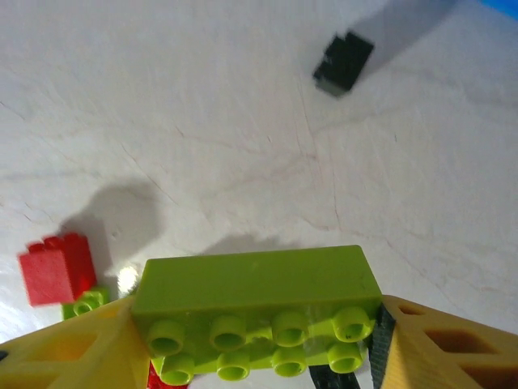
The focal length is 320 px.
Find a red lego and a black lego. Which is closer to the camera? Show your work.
Red lego: at (55, 267), depth ≈ 21.2 cm
Black lego: at (344, 62), depth ≈ 19.1 cm
Depths: 19.1 < 21.2
Closer to the camera: black lego
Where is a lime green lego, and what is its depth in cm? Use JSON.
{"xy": [256, 312], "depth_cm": 8.0}
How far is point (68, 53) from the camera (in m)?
0.219
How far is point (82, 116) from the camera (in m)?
0.226
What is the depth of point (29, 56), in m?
0.220
